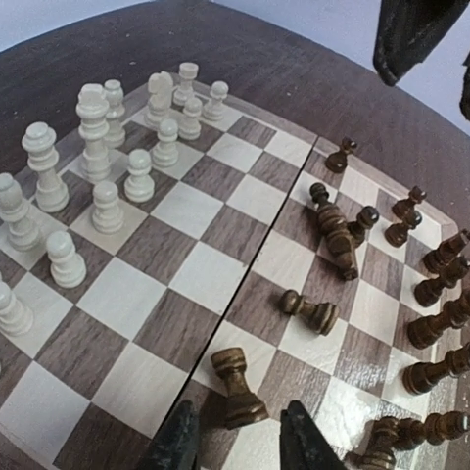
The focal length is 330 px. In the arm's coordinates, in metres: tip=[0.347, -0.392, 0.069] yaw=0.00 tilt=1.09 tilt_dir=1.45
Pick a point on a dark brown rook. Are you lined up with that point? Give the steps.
Dark brown rook: at (246, 410)
Spot straight below the gripper: (228, 422)
Error right in the picture ≈ 0.006 m
Error up in the picture ≈ 0.004 m
Picture right, in the arm's axes = (cos(yaw), sin(yaw)) = (cos(0.00), sin(0.00)) = (1.000, 0.000)
Picture up, in the arm's axes = (-sin(yaw), cos(yaw)) = (0.000, 1.000)
Move = error right * picture right + error up * picture up = 0.006 * (1.000, 0.000) + 0.004 * (0.000, 1.000) = (0.006, 0.004) m
New position = tip + move = (0.347, -0.392) + (0.006, 0.004) = (0.353, -0.388) m
Distance to move = sqrt(0.006^2 + 0.004^2) = 0.007 m
Lined up (within 0.02 m)? 0.007 < 0.02, so yes
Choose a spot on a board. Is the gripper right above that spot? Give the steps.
Board: at (183, 286)
Spot straight below the gripper: (228, 422)
Error right in the picture ≈ -0.020 m
Error up in the picture ≈ 0.061 m
Picture right, in the arm's axes = (cos(yaw), sin(yaw)) = (cos(0.00), sin(0.00)) = (1.000, 0.000)
Picture up, in the arm's axes = (-sin(yaw), cos(yaw)) = (0.000, 1.000)
Move = error right * picture right + error up * picture up = -0.020 * (1.000, 0.000) + 0.061 * (0.000, 1.000) = (-0.020, 0.061) m
New position = tip + move = (0.347, -0.392) + (-0.020, 0.061) = (0.327, -0.331) m
Distance to move = sqrt((-0.020)^2 + 0.061^2) = 0.064 m
Lined up (within 0.02 m)? 0.064 >= 0.02, so no
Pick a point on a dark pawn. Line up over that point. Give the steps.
Dark pawn: at (429, 289)
Spot straight below the gripper: (228, 422)
Error right in the picture ≈ 0.121 m
Error up in the picture ≈ 0.071 m
Picture right, in the arm's axes = (cos(yaw), sin(yaw)) = (cos(0.00), sin(0.00)) = (1.000, 0.000)
Picture up, in the arm's axes = (-sin(yaw), cos(yaw)) = (0.000, 1.000)
Move = error right * picture right + error up * picture up = 0.121 * (1.000, 0.000) + 0.071 * (0.000, 1.000) = (0.121, 0.071) m
New position = tip + move = (0.347, -0.392) + (0.121, 0.071) = (0.468, -0.321) m
Distance to move = sqrt(0.121^2 + 0.071^2) = 0.140 m
Lined up to begin with (within 0.02 m)? 0.140 >= 0.02, so no
